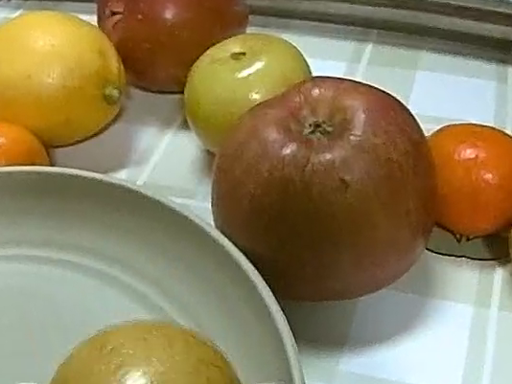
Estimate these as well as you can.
1. Where would you grab the round yellow fruit @ (44,73), its right or left side, to pull it out toward the nearest side edge of the image?
left
2. Would someone who claims the round yellow fruit @ (44,73) lies right of the image centre be mistaken?
yes
